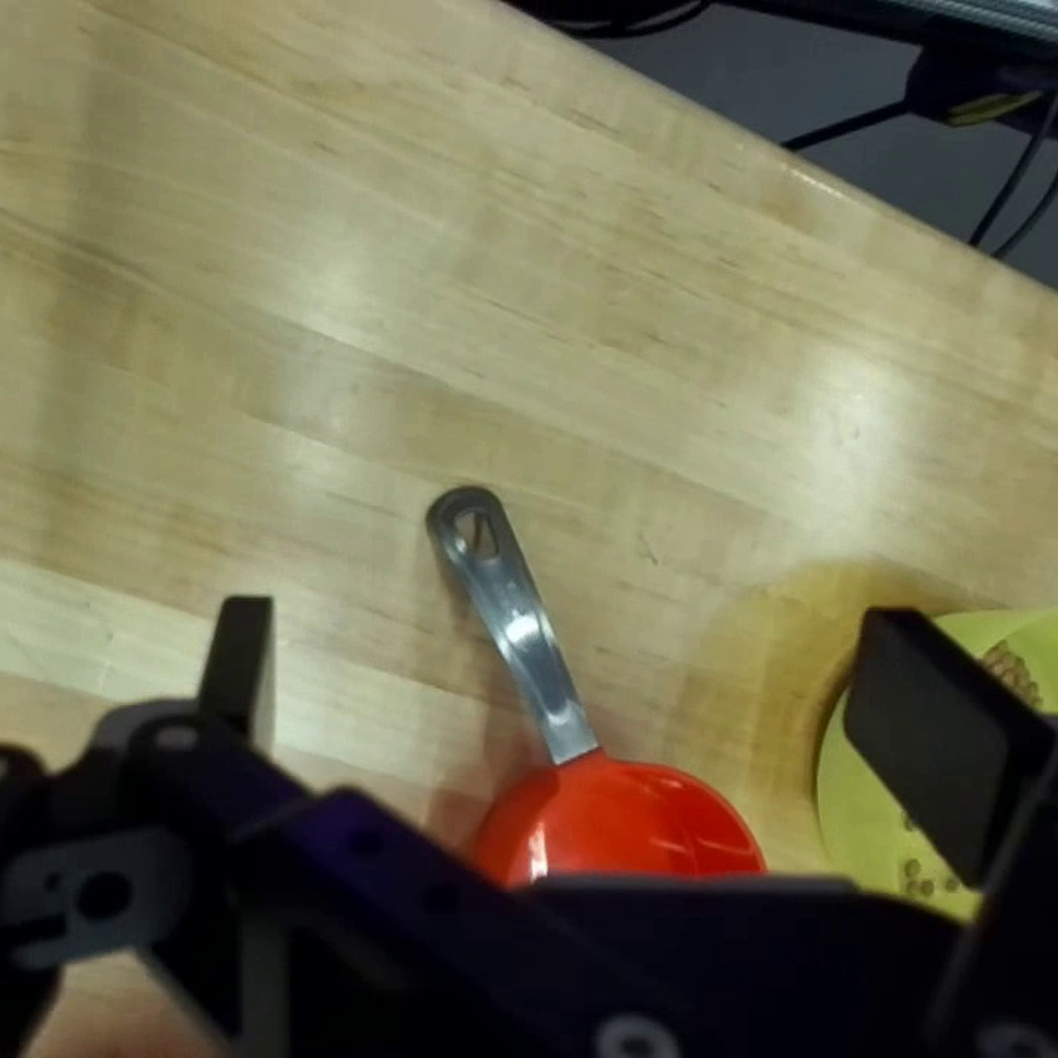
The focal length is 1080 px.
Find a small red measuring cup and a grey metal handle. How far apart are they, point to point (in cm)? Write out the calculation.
Small red measuring cup: at (597, 817), depth ~ 28.4 cm
Grey metal handle: at (466, 519), depth ~ 29.6 cm
Offset in the image plane ~ 8.6 cm
Depth offset = 29.6 - 28.4 = 1.2 cm
Straight-line distance = sqrt(offset in the image plane**2 + depth offset**2) = sqrt(8.6**2 + 1.2**2) = 8.7 cm
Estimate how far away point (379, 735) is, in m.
0.293
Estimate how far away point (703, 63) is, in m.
1.184
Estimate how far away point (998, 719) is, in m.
0.127
